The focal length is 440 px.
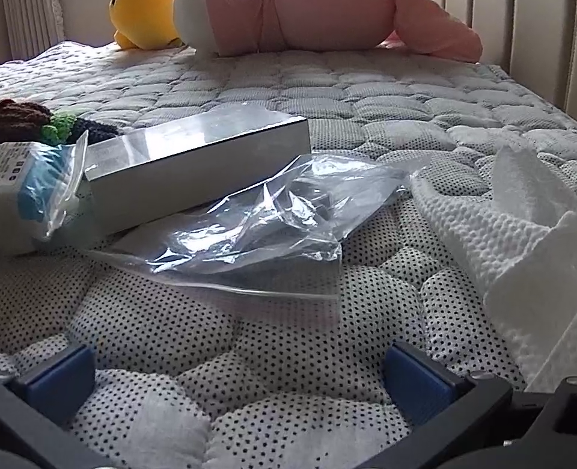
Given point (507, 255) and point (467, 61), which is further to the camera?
point (467, 61)

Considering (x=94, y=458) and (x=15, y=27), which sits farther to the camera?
(x=15, y=27)

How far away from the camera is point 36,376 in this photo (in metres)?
0.09

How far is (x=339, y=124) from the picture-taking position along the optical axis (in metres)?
0.36

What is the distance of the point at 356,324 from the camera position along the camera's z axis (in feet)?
0.51

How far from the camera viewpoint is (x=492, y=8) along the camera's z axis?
25.36 inches

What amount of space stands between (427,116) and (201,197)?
23.1cm

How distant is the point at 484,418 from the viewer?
0.07 meters

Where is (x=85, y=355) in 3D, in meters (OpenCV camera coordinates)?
(-0.057, 0.034, 0.115)

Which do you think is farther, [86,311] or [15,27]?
[15,27]

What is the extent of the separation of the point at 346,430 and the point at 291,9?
2.190 feet

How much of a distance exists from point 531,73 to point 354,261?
1.750 ft

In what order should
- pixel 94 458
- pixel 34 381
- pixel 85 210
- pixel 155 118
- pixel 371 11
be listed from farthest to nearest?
pixel 371 11, pixel 155 118, pixel 85 210, pixel 34 381, pixel 94 458

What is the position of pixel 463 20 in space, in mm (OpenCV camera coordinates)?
(365, -430, 787)

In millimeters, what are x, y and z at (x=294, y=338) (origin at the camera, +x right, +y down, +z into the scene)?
(2, 36, 152)

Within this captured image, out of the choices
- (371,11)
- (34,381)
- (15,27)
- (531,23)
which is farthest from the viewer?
(15,27)

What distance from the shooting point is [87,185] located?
8.23 inches

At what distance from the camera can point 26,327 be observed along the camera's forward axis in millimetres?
157

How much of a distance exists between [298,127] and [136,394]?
0.584 ft

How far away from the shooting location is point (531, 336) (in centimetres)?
13.0

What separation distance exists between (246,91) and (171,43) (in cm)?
56.6

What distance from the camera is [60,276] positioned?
188 millimetres

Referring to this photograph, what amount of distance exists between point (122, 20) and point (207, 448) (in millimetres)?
981
